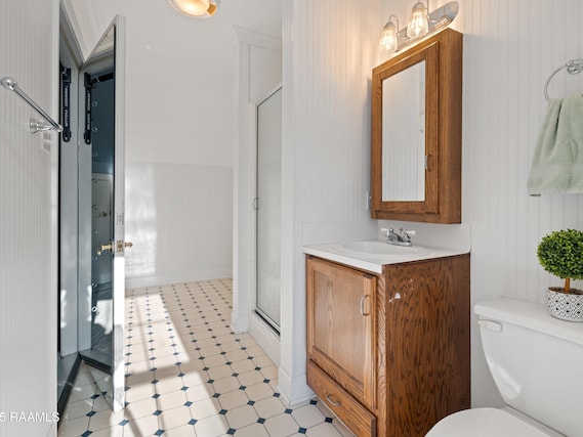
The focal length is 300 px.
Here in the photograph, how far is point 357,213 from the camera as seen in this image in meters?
1.93

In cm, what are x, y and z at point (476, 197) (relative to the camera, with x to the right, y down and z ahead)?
(93, -11, 147)

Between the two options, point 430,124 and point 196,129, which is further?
point 196,129

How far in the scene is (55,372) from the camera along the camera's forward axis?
4.42 ft

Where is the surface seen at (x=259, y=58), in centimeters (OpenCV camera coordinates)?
(-29, -148, 276)

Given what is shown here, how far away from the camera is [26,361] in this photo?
3.34ft

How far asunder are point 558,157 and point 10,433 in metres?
2.01

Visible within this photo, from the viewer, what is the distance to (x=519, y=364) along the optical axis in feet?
3.51

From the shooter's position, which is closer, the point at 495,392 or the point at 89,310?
the point at 495,392

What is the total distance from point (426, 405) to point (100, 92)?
2.45m

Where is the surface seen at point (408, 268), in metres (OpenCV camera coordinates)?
(0.51, 0.22, 1.28)

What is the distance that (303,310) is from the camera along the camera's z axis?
1.79 meters

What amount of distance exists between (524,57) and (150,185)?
161 inches

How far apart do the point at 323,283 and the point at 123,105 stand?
1462 mm

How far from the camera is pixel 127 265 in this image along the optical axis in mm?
4003

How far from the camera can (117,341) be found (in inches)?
64.2

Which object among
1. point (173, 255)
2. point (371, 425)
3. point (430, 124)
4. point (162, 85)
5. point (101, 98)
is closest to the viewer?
point (371, 425)

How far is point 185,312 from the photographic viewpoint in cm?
318

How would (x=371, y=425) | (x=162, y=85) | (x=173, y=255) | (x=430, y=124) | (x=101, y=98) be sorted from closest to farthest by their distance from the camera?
(x=371, y=425)
(x=430, y=124)
(x=101, y=98)
(x=162, y=85)
(x=173, y=255)

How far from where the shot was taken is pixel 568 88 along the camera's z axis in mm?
1143

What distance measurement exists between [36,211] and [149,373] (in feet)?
4.70

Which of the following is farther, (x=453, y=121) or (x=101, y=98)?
(x=101, y=98)

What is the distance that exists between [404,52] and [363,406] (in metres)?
1.84
